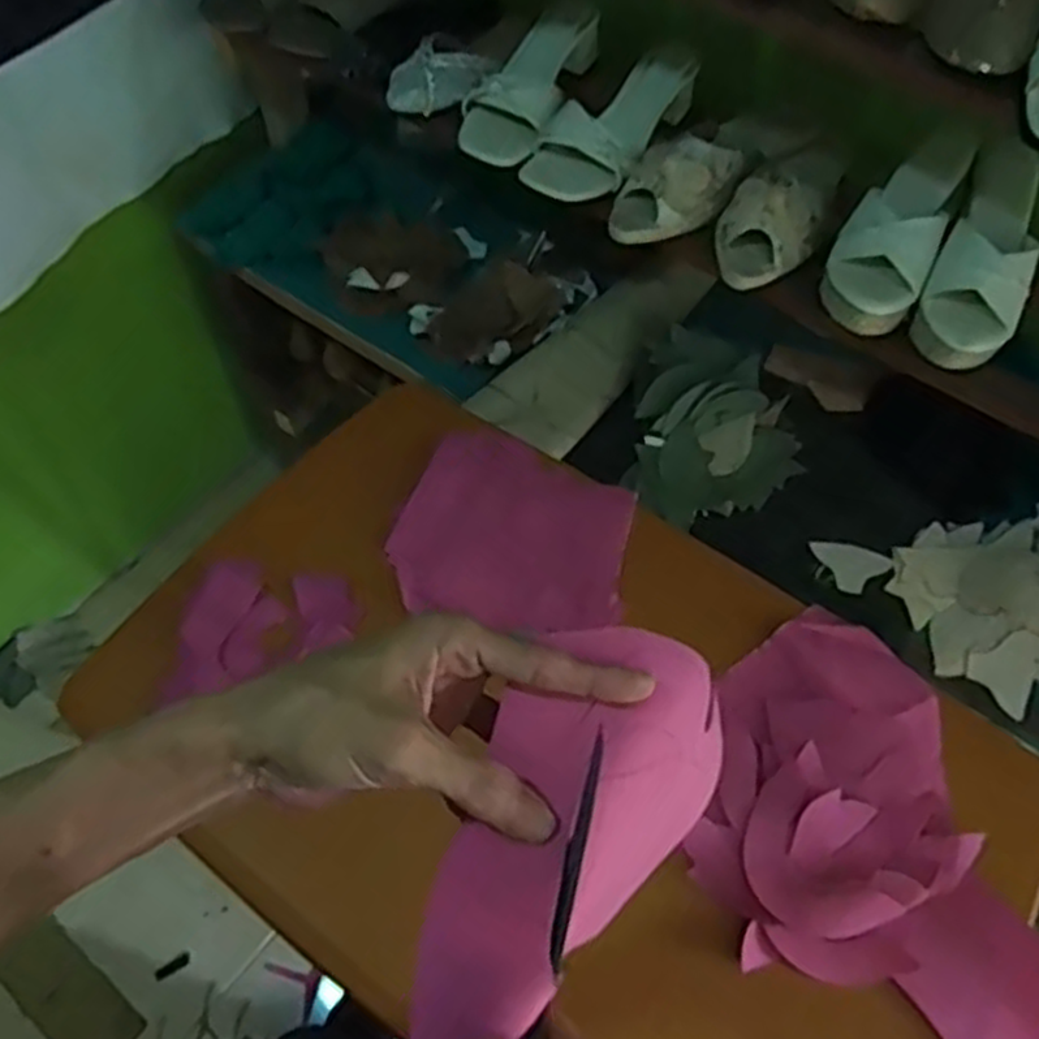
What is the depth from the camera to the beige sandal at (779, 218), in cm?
87.3
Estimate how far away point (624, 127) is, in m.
0.893
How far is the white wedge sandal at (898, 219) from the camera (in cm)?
82.8
